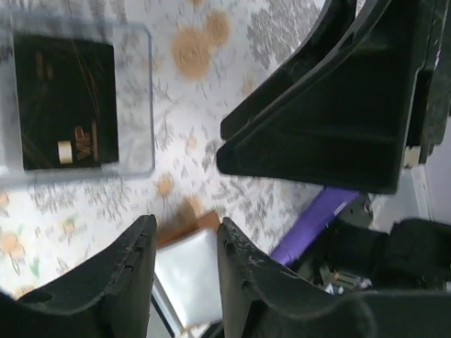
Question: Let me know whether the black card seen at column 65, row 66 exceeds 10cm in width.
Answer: No

